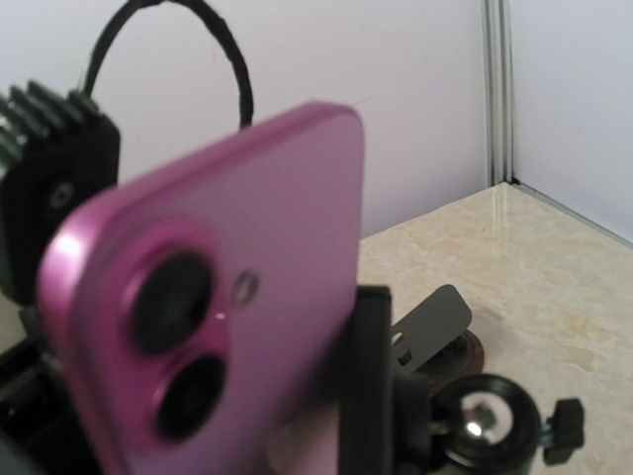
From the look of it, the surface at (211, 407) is 77 mm from the camera.
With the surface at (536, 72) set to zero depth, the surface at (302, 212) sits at -583 mm.
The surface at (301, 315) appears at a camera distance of 96 mm.
